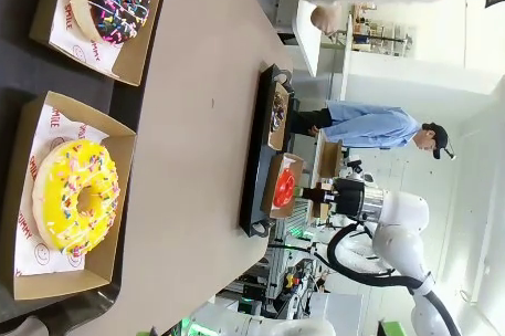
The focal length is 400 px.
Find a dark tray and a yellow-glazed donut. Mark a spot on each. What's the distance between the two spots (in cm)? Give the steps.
Dark tray: pixel (255, 222), depth ~ 92.7 cm
Yellow-glazed donut: pixel (81, 165), depth ~ 28.3 cm
Offset in the image plane ~ 12.3 cm
Depth offset = 92.7 - 28.3 = 64.4 cm
Distance = sqrt(offset in the image plane**2 + depth offset**2) = sqrt(12.3**2 + 64.4**2) = 65.6 cm
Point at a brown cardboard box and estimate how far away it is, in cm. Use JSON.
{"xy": [32, 286], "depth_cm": 26.5}
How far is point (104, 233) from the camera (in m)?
0.334
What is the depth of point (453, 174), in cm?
476.9
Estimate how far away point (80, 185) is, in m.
0.287
